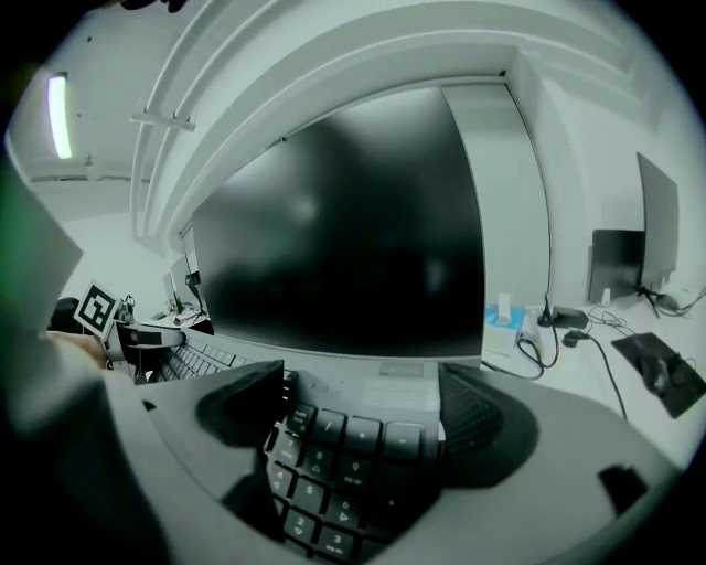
Now determine: pixel 444,189 or pixel 504,305, which is farther from the camera?

pixel 504,305

When you look at this picture and think about how far things are from the camera, which would you say is nearer, pixel 384,142 or pixel 206,220?

pixel 384,142

How far apart are pixel 504,305 and pixel 490,316 in real space, point to point, in centimeters? Roughly is fine.

4

Next: pixel 436,166 or pixel 224,236, which is closer to the camera?

pixel 436,166

need distance pixel 436,166 to pixel 384,142
Answer in centimeters. Roughly is fine.

6

Looking at this photo, what's the depth of pixel 490,316, in centimeters? Roughly is fine.

33

